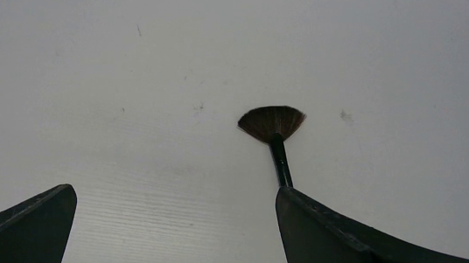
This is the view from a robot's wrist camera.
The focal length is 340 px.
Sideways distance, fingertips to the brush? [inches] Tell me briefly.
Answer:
4.1 in to the right or so.
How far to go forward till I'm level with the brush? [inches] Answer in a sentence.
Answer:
The brush is 8.3 in ahead.
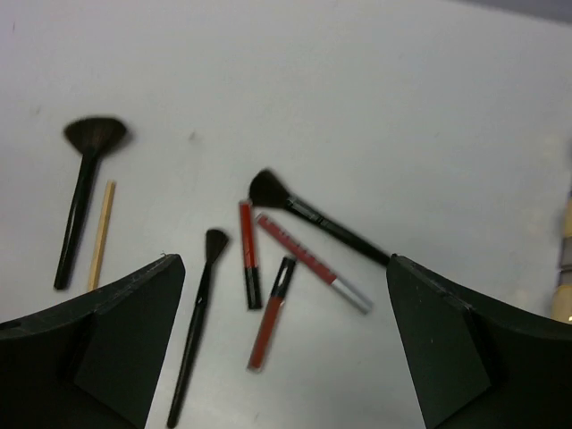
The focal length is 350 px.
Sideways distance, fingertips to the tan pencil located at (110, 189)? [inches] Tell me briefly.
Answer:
7.1 in to the left or so.
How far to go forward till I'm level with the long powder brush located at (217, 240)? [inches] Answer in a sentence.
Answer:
The long powder brush located at (217, 240) is 4.4 in ahead.
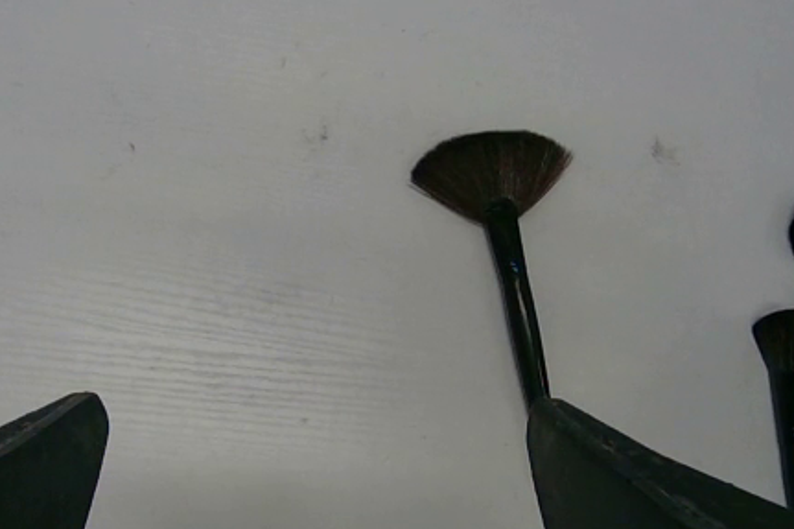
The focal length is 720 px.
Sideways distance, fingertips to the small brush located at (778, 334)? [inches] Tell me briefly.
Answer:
9.4 in to the right or so.
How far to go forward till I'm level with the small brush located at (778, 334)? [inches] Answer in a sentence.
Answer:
The small brush located at (778, 334) is 6.4 in ahead.
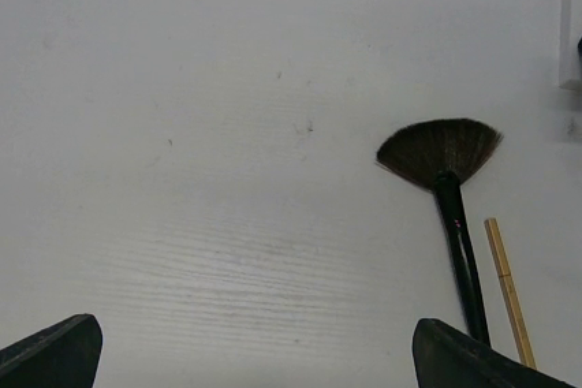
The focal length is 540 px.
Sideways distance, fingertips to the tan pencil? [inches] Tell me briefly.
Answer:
6.2 in to the right or so.
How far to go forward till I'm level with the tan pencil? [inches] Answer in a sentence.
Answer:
The tan pencil is 5.6 in ahead.
